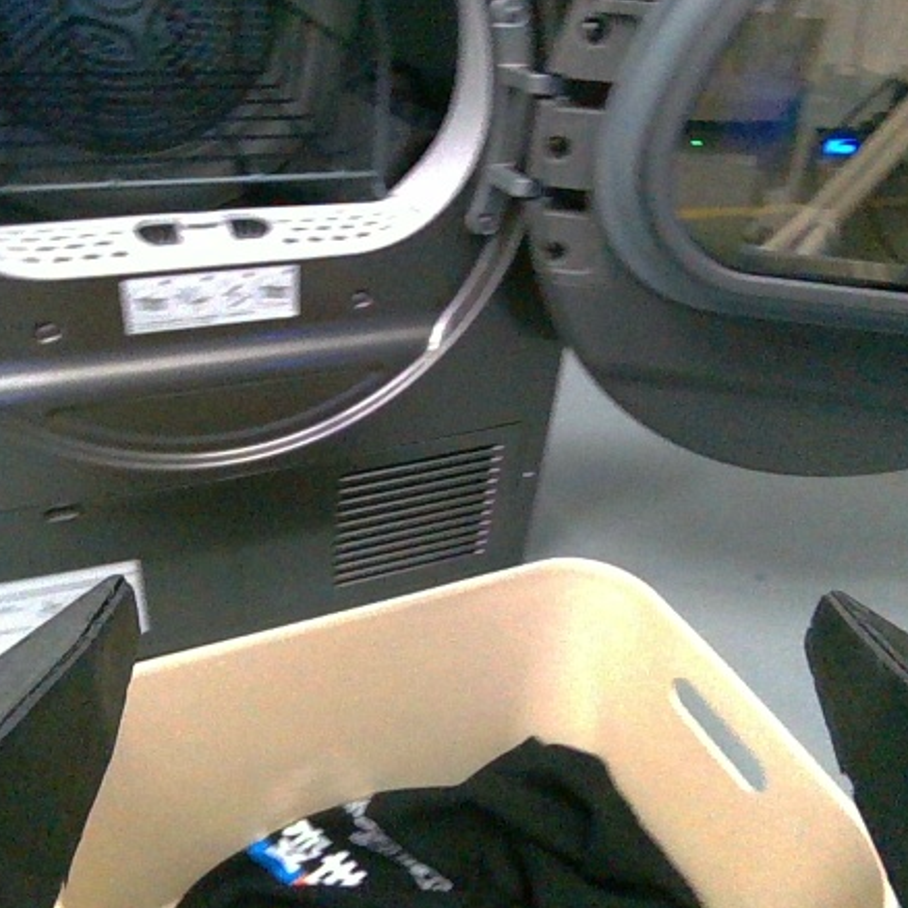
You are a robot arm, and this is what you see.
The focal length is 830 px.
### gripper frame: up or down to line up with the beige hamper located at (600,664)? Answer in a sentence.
Move the gripper down.

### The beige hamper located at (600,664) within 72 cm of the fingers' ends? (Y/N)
Y

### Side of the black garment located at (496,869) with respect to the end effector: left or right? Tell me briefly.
Right, judging by the image.

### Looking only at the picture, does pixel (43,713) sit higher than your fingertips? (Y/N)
N.

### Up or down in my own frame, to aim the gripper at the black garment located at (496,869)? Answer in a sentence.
Go down.

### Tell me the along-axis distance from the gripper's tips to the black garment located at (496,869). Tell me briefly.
21.1 cm along the approach axis.

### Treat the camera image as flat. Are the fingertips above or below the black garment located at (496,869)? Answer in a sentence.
The fingertips appear above the black garment located at (496,869) in the camera image.

